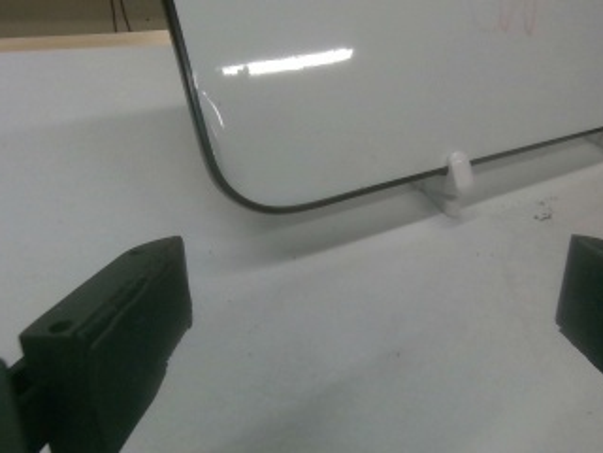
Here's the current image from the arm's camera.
### Roughly how far is the surface at x=528, y=408 from the whiteboard located at x=443, y=85 in the actual scene? Answer in centimeters. Just the number.
15.6

### depth from camera for the surface at x=562, y=408
Answer in centimeters. Just the number.
14.8

### In terms of depth, which comes first from the camera: the surface at x=526, y=287 or the surface at x=42, y=165?
surface at x=526, y=287

### Please compare the surface at x=528, y=408 and the whiteboard located at x=443, y=85 and say which is nearer to the camera.
surface at x=528, y=408

### Need depth of the surface at x=381, y=199 from the camera. Answer in centimeters. Just the number.
23.2

### how far is it the surface at x=568, y=68 to the surface at x=468, y=123
Answer in centimeters. Just the number.
9.2

